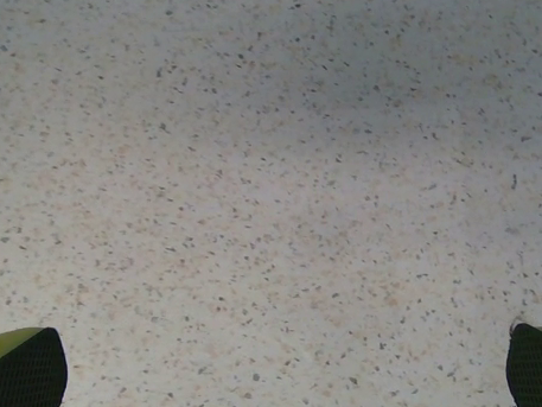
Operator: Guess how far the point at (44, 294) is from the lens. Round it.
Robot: 26 centimetres or so.
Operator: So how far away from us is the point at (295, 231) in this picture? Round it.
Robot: I'd say 25 centimetres.
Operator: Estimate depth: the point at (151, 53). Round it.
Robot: Somewhere near 26 centimetres.
